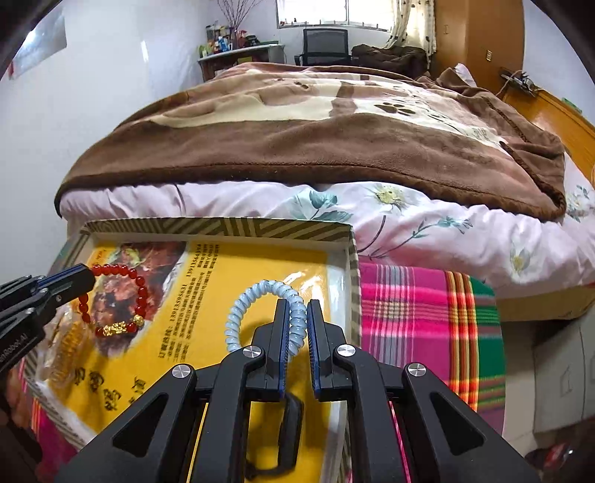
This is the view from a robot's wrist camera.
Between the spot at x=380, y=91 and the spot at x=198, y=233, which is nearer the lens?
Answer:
The spot at x=198, y=233
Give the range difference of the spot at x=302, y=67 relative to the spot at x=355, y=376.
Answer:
About 44.6 inches
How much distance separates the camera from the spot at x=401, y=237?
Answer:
About 10.8 inches
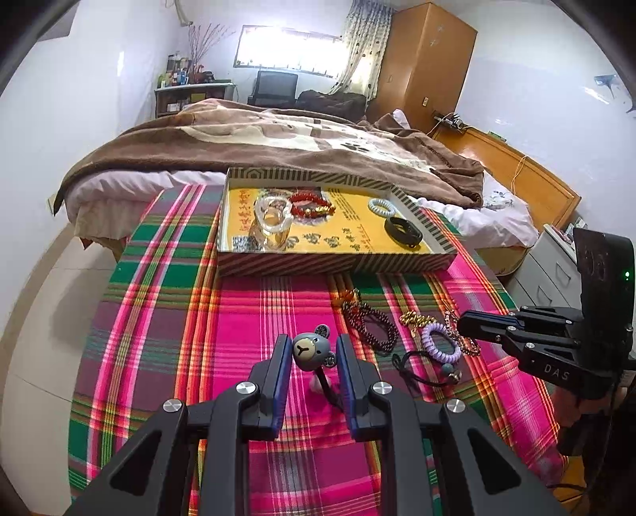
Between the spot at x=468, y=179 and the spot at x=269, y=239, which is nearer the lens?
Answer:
The spot at x=269, y=239
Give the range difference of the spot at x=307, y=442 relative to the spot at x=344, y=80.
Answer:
About -70.9 inches
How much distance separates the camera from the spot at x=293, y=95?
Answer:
About 79.5 inches
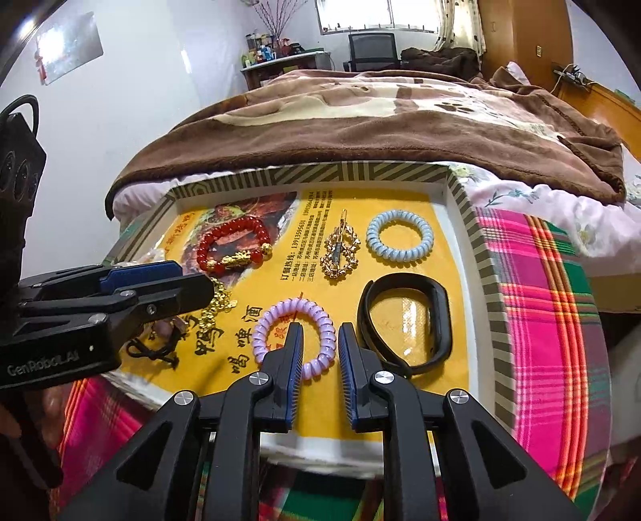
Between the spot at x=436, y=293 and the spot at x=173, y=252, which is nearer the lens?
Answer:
The spot at x=436, y=293
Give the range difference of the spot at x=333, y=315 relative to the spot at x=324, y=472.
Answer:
About 3.2 inches
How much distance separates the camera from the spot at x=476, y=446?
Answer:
About 1.7 inches
